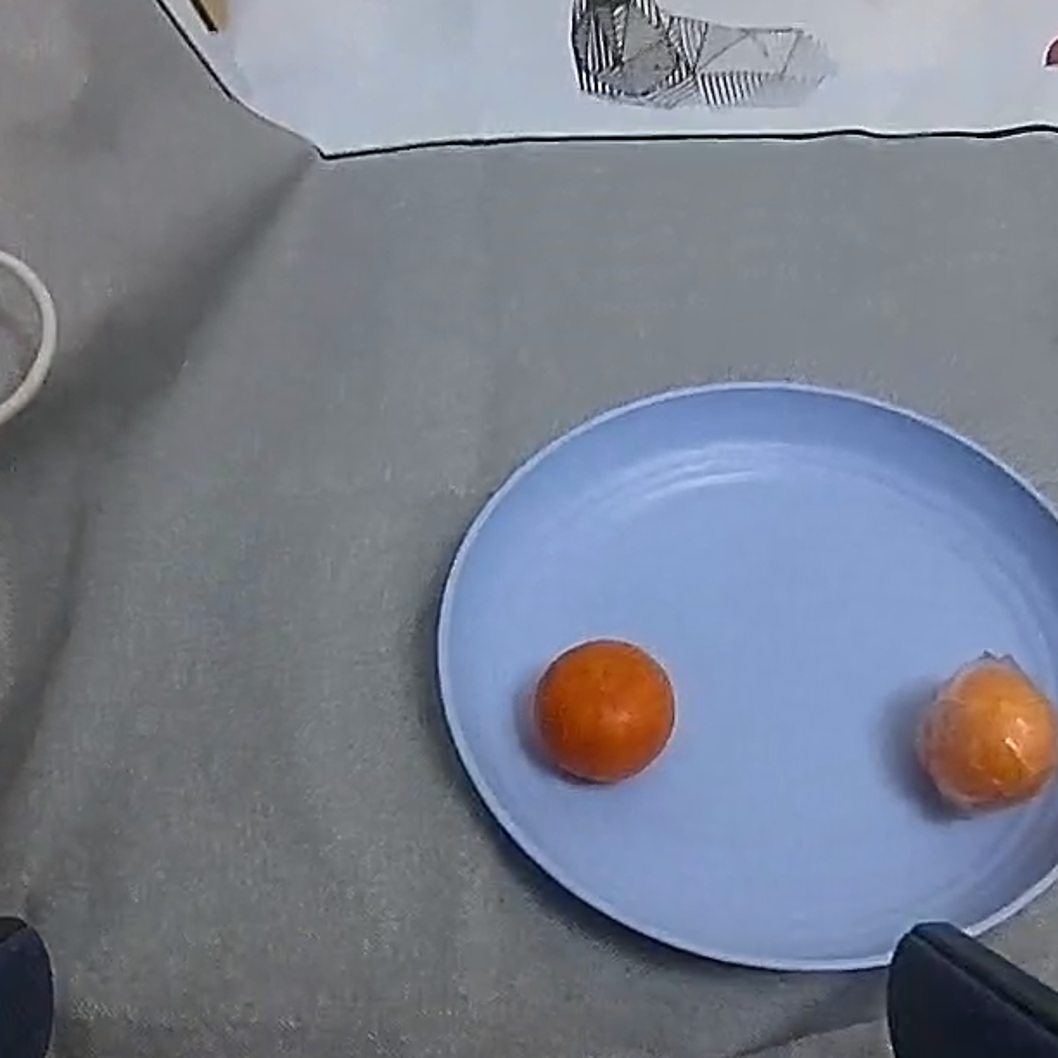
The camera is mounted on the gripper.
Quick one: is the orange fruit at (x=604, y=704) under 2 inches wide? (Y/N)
Y
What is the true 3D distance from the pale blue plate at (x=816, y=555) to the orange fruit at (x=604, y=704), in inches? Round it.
about 4 inches
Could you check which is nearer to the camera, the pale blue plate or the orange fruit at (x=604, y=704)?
the orange fruit
